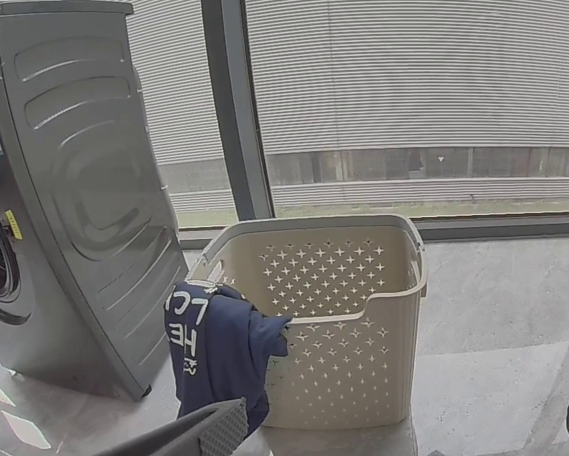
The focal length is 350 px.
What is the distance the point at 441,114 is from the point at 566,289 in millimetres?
721

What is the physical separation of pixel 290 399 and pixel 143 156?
648mm

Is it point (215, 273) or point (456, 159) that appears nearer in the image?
point (215, 273)

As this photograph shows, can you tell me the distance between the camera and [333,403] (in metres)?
0.581

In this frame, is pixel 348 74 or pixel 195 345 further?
pixel 348 74

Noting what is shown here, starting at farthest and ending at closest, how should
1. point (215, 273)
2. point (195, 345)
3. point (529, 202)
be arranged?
point (529, 202)
point (215, 273)
point (195, 345)

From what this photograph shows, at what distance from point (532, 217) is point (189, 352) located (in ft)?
4.184

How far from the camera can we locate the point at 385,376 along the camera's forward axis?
530mm

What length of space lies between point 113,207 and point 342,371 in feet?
1.923

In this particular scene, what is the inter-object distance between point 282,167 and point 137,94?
605mm

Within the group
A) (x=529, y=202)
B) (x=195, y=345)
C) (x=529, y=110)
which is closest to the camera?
(x=195, y=345)

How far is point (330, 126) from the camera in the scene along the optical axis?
1.186 metres

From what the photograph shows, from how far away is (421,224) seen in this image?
47.75 inches

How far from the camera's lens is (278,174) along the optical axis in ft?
4.318

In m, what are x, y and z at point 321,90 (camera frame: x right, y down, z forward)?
(0.109, -0.465, 1.135)

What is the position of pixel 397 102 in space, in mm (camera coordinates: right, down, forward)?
(366, -433, 1089)

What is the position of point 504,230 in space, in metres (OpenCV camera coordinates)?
(0.811, 0.009, 1.114)

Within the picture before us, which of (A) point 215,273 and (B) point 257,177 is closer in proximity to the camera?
(A) point 215,273

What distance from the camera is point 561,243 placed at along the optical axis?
100.1 cm

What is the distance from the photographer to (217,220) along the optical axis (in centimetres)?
145.1

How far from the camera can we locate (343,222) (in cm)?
68.2

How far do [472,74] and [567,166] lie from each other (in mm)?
543

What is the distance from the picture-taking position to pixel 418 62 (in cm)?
100.9
